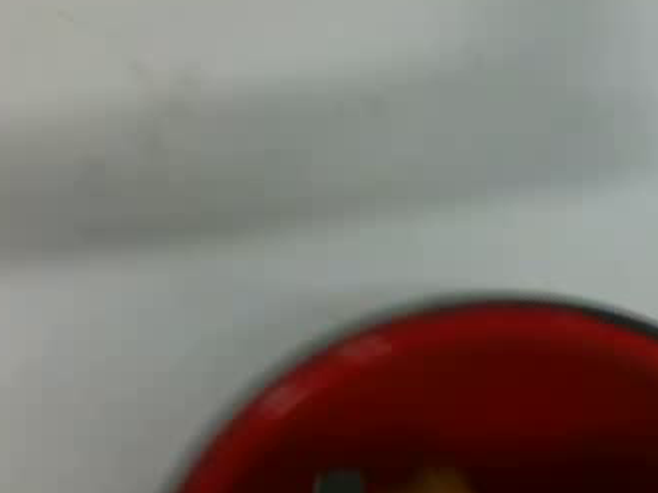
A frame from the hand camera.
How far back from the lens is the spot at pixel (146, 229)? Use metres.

about 0.338 metres

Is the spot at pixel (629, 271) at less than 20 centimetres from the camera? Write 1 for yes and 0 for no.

0

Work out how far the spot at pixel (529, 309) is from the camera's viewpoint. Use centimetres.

about 24.7 centimetres

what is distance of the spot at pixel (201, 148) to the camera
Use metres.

about 0.344 metres

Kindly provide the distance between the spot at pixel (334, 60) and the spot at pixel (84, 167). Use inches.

about 3.0 inches

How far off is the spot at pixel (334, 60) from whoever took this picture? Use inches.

about 13.6 inches

